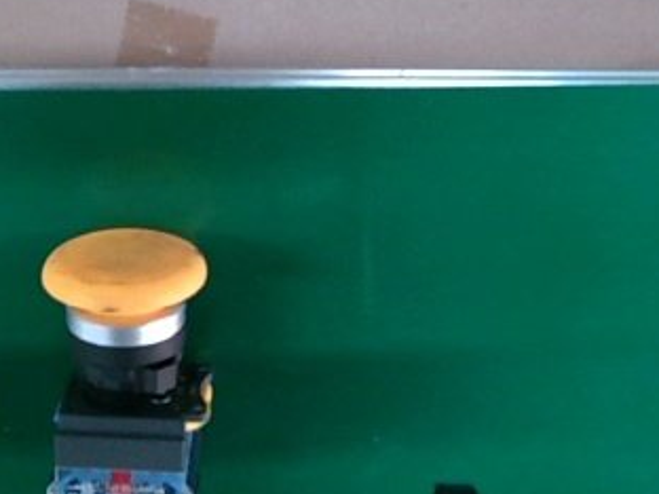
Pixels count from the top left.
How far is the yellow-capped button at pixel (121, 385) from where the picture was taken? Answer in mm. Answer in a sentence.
The yellow-capped button at pixel (121, 385) has a depth from the camera of 193mm.

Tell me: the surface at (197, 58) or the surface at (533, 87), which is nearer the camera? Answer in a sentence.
Between the surface at (197, 58) and the surface at (533, 87), the one closer to the camera is the surface at (533, 87).

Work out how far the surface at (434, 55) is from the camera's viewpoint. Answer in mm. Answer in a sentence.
The camera is separated from the surface at (434, 55) by 269mm.

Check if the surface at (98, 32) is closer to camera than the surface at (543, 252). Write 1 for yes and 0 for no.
0

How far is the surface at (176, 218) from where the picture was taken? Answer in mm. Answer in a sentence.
In camera coordinates, the surface at (176, 218) has a depth of 205mm.

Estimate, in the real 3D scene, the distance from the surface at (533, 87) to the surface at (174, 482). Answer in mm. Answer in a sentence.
The straight-line distance between the surface at (533, 87) and the surface at (174, 482) is 128mm.

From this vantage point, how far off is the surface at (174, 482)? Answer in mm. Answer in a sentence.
From the lens, the surface at (174, 482) is about 193mm away.

